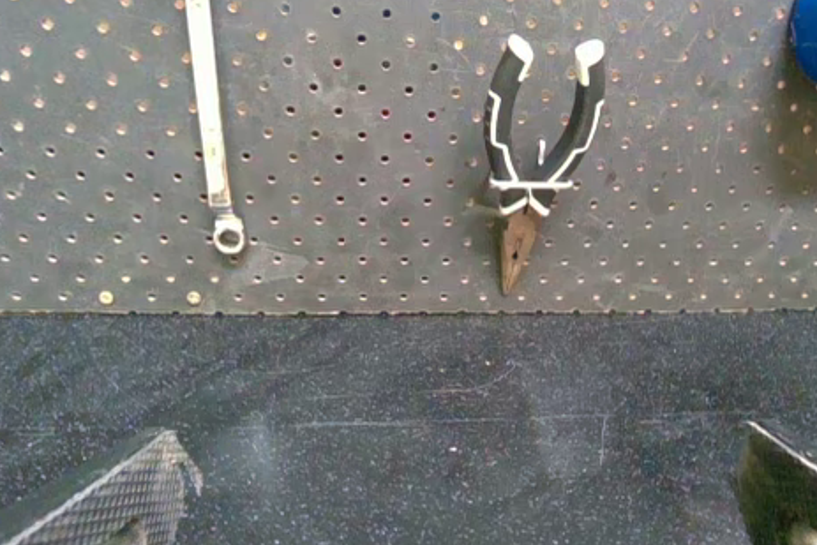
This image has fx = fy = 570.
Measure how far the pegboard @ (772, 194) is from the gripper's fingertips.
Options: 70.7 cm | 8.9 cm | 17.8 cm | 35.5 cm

35.5 cm

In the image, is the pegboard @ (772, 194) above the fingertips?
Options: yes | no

yes

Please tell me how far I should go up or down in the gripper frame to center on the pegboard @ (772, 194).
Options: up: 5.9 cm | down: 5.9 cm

down: 5.9 cm

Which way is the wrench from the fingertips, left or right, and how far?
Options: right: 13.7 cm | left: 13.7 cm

left: 13.7 cm

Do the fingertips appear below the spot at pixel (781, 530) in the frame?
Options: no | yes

no

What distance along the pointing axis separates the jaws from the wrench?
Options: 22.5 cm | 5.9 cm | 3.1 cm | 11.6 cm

22.5 cm

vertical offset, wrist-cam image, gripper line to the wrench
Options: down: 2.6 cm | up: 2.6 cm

up: 2.6 cm

